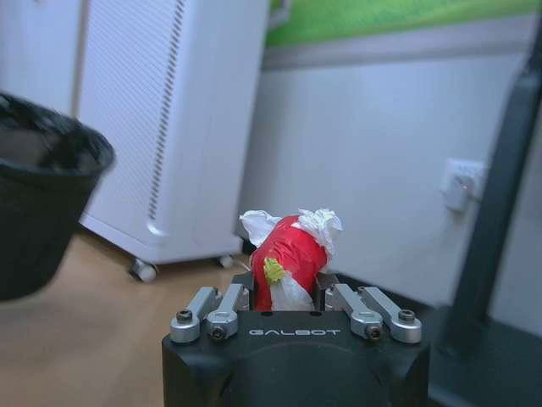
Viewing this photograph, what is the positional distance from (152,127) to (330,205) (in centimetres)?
57.4

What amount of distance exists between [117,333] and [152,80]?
0.599 meters

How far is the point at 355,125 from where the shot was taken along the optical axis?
1012 mm

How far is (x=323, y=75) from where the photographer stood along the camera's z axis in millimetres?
1081

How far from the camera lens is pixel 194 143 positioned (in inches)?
33.82

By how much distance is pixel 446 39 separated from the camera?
0.851 metres

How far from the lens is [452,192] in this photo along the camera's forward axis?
2.646 ft

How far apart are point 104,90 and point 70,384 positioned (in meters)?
0.835

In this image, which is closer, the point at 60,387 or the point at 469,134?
the point at 60,387

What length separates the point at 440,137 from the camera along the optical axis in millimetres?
859

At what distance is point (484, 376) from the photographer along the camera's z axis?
1.647ft

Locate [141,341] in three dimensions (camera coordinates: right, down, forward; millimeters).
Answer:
(-227, 246, 597)

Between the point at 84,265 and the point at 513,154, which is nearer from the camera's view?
the point at 513,154

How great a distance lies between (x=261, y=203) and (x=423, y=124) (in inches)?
23.90

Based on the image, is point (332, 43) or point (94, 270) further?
point (332, 43)

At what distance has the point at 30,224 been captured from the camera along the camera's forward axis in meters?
0.443

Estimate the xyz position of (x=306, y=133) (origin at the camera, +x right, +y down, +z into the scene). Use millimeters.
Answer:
(135, -244, 1122)

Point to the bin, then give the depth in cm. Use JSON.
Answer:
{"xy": [38, 213], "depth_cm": 44.0}
